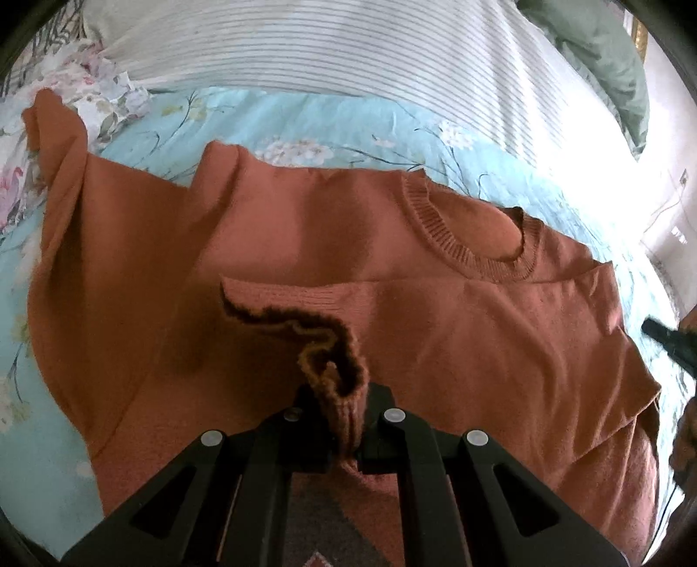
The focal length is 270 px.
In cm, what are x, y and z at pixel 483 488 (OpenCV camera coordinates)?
(3.5, 4.9, 4.7)

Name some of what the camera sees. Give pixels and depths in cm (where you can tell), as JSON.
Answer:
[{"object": "small round-necked sweater", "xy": [349, 244], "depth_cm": 16.1}, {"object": "ribbed hem", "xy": [336, 380], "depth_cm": 9.5}, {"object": "pale blue floral bedsheet", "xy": [305, 118], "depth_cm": 24.6}, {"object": "white striped cover", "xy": [349, 48]}]

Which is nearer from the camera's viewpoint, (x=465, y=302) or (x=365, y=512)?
(x=365, y=512)

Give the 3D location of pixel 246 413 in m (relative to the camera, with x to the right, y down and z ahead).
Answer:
(-0.042, 0.052, 0.103)

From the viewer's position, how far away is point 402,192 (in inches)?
7.67

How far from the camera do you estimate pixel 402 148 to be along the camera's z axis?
0.254 meters

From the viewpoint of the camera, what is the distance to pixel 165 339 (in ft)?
0.337

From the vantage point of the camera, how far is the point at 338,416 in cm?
8.2

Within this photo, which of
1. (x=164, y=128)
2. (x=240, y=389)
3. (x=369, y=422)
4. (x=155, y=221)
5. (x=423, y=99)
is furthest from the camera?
(x=423, y=99)

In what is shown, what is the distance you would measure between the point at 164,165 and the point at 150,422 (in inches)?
8.08

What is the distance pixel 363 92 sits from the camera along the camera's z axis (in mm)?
285

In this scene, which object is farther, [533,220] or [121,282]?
[533,220]

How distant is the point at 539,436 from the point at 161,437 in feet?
0.695

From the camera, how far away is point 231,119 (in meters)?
0.225

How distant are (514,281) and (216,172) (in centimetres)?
23.1

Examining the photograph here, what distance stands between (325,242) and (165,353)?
0.109m

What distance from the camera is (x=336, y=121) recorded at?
253 mm

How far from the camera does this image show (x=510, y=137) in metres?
0.313
